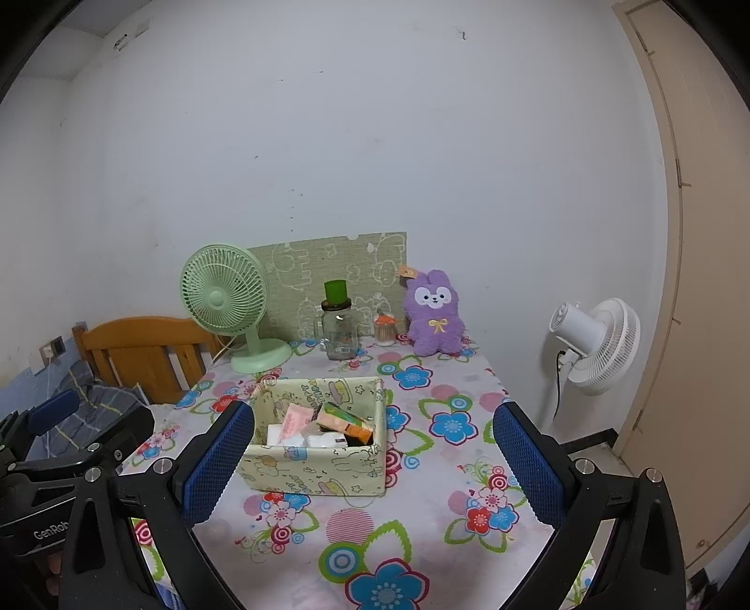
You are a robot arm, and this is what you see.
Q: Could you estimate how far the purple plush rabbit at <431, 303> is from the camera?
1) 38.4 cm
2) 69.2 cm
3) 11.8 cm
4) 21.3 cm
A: 2
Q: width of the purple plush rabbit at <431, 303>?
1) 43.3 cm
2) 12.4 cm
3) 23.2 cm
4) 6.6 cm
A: 2
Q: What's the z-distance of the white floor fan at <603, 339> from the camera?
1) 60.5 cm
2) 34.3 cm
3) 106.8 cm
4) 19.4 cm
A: 1
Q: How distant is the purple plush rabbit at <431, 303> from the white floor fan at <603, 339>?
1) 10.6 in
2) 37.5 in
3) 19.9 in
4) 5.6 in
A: 3
